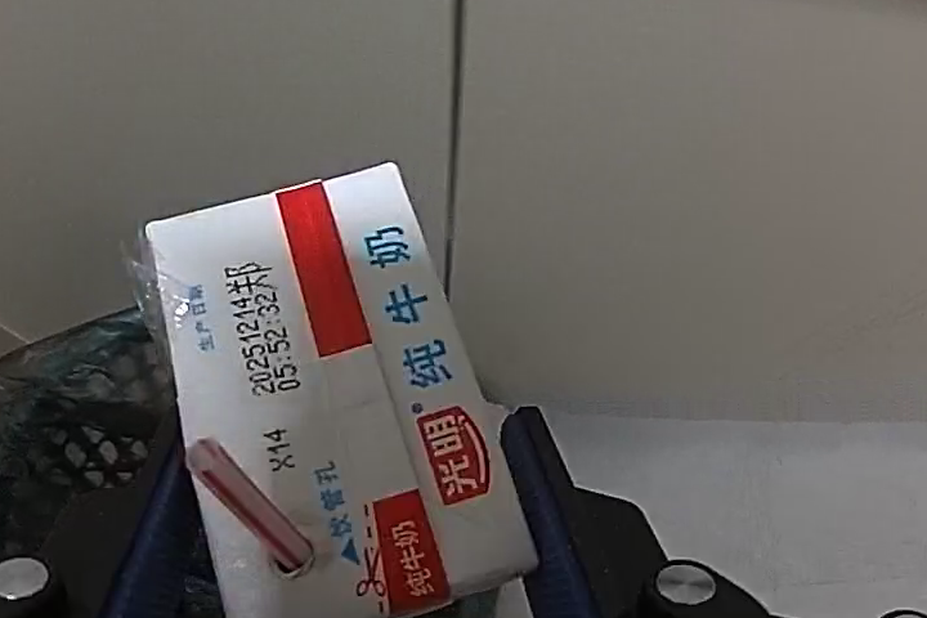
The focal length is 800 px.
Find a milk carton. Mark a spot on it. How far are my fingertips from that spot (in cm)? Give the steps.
Where the fingertips would meet: at (366, 454), depth ≈ 12.9 cm
Milk carton: at (341, 399), depth ≈ 10.1 cm
Forward = object depth - fingertip depth = 10.1 - 12.9 = -2.8 cm
Right of the fingertips ≈ -0.3 cm
Down from the fingertips ≈ -1.5 cm
Straight-line distance = √(forward² + right² + down²) = √((-2.8)² + (-0.3)² + (-1.5)²) = 3.2 cm
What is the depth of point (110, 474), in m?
0.43
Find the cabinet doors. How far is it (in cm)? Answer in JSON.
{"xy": [726, 169], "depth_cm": 29.6}
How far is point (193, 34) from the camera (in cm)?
26.3
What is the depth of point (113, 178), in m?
0.38
